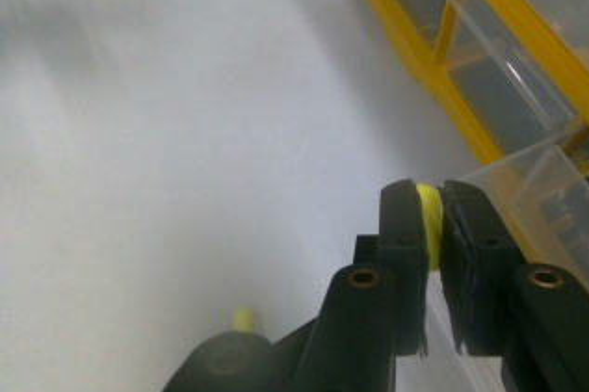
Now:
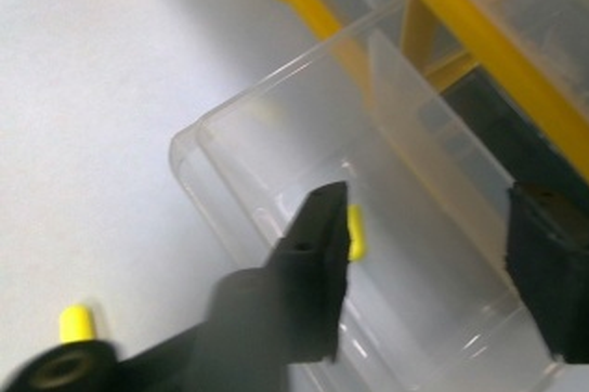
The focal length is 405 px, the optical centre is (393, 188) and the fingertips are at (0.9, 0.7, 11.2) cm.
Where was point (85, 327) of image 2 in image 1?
[248, 323]
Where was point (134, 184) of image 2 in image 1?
[299, 219]
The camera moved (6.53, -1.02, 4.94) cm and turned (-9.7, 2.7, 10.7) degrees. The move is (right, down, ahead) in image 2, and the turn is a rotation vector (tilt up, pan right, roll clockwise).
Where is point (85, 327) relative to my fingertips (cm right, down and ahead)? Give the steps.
Same point in image 1: (248, 323)
Lens distortion: small
With the camera's turn undone = (248, 323) rotated by (9.7, -2.7, -10.7) degrees = (254, 277)
Parallax in x = 254 - 85 = 169 px
Pixels from centre = 254 - 393 = -139 px
Depth = (focal length * move right - pixels from centre * move ahead) / parallax = (405 * 6.53 - (-139) * 4.94) / 169 = (2644.65 - (-686.66)) / 169 = 3331.31 / 169 = 19.7 cm
Right of the camera = (x - centre x) * depth / focal length = (85 - 393) * 19.7 / 405 = -15.0 cm
Down from the camera = (y - centre y) * depth / focal length = (327 - 188) * 19.7 / 405 = 6.8 cm
Offset = (right, down, depth) - fingertips = (-15.0, 6.8, 19.7) - (0.9, 0.7, 11.2) = (-15.9, 6.1, 8.5) cm
Between the fingers? no
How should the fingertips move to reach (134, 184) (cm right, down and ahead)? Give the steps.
Same point in image 1: (299, 219)
Lens distortion: small
With the camera's turn undone = (299, 219) rotated by (9.7, -2.7, -10.7) degrees = (280, 170)
Parallax in x = 280 - 134 = 146 px
Pixels from centre = 280 - 393 = -113 px
Depth = (focal length * move right - pixels from centre * move ahead) / parallax = (405 * 6.53 - (-113) * 4.94) / 146 = (2644.65 - (-558.22)) / 146 = 3202.87 / 146 = 21.9 cm
Right of the camera = (x - centre x) * depth / focal length = (134 - 393) * 21.9 / 405 = -14.0 cm
Down from the camera = (y - centre y) * depth / focal length = (184 - 188) * 21.9 / 405 = -0.2 cm
Offset = (right, down, depth) - fingertips = (-14.0, -0.2, 21.9) - (0.9, 0.7, 11.2) = (-14.9, -0.9, 10.7) cm
Between the fingers? no
